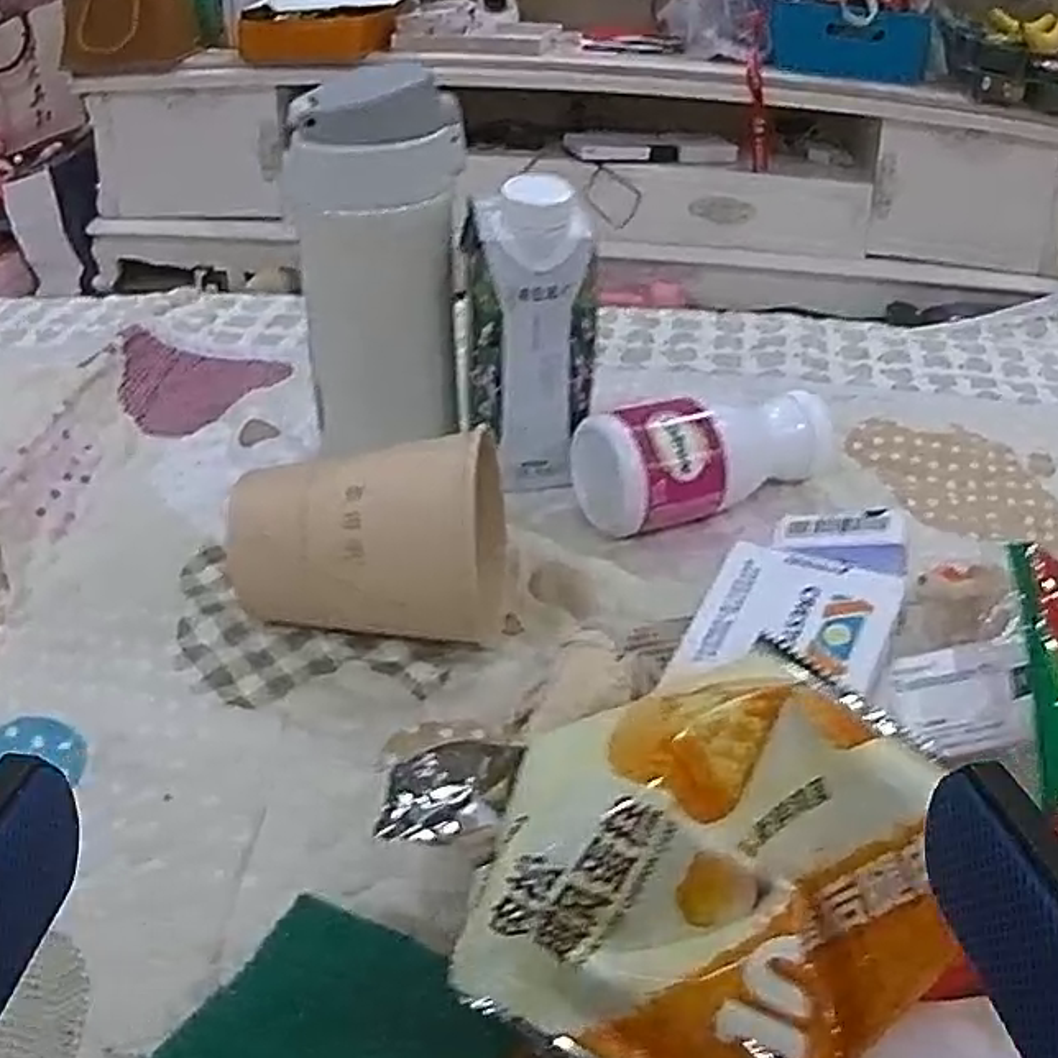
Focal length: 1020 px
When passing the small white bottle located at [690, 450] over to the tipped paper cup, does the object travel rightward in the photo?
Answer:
no
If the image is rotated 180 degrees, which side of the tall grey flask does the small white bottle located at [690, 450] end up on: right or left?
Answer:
left
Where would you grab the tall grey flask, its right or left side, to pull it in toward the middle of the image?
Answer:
right
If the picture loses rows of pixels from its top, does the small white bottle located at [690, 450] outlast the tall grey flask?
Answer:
yes
